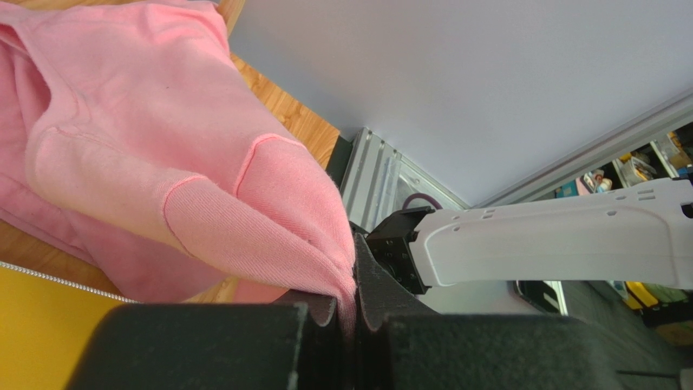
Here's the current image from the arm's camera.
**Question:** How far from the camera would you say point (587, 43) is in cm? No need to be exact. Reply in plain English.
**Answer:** 45 centimeters.

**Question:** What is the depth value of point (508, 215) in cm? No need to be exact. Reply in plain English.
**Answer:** Roughly 28 centimeters.

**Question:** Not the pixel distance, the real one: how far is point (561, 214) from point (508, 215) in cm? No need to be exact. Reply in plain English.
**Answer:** approx 4 centimeters

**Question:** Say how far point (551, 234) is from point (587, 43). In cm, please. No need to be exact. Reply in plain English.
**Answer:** About 35 centimeters apart.

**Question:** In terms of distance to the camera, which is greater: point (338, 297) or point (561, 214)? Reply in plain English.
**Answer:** The farther one is point (561, 214).

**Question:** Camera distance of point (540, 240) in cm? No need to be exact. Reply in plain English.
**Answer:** Looks like 26 centimeters.

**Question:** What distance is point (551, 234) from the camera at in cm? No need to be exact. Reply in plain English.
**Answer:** Depth: 25 centimeters.

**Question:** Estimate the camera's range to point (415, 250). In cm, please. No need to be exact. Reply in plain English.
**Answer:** Close to 31 centimeters.

